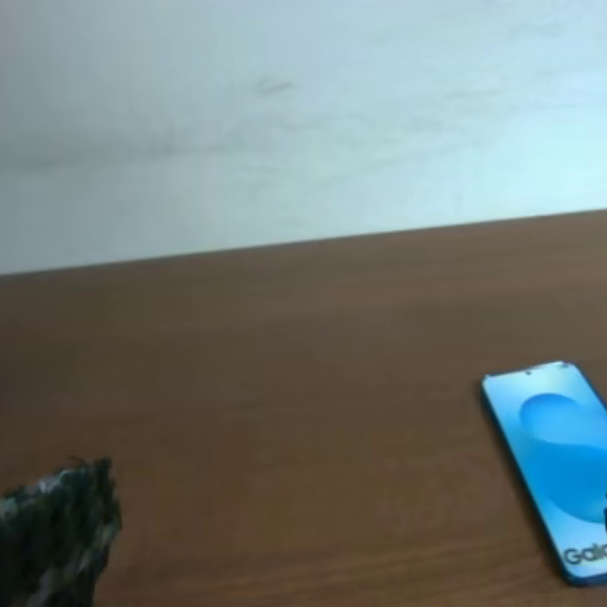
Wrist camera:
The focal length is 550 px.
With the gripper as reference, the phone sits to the right.
